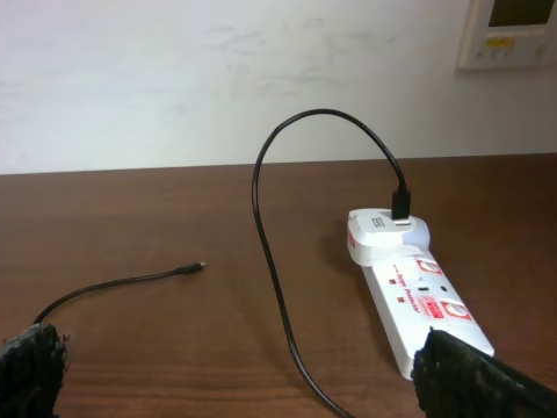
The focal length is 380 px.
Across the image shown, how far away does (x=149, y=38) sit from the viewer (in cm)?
52.4

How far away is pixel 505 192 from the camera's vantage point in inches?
21.80

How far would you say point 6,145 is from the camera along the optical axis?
575mm

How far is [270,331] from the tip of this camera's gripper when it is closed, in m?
0.241

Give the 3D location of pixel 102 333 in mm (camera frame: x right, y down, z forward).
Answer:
(-154, 109, 316)

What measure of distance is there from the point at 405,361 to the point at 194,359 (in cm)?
16.0

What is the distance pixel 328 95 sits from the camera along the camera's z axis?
1.953 ft

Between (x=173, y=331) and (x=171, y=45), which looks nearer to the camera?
(x=173, y=331)

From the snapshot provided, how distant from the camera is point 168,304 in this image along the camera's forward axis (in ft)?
1.142

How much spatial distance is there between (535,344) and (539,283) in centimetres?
8.6

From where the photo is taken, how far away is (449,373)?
8.6cm

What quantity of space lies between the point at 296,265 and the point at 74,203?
0.336 m

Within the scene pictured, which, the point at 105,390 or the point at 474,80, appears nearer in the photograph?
the point at 105,390

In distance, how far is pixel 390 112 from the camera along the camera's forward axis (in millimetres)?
619

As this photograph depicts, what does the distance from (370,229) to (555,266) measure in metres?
0.208

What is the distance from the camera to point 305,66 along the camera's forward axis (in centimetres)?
57.0

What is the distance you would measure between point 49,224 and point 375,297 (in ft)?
1.344

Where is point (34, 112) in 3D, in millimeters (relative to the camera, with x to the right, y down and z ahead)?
(-383, -152, 554)

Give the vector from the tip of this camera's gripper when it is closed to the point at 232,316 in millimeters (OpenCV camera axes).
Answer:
(-33, 63, 244)

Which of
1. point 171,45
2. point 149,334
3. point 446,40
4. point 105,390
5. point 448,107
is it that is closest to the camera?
point 105,390

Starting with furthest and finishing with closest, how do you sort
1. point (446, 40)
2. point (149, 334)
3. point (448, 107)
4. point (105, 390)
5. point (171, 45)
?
point (448, 107), point (446, 40), point (171, 45), point (149, 334), point (105, 390)

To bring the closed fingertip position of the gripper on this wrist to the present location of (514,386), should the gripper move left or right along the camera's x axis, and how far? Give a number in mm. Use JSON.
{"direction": "right", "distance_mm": 50}

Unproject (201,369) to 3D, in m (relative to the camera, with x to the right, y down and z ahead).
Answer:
(-0.060, 0.125, 0.289)

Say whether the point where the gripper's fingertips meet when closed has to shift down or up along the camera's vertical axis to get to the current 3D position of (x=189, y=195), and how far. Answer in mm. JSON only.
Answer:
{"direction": "up", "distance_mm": 54}

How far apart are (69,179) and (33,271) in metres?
0.246

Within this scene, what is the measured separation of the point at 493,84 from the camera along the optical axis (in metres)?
0.614
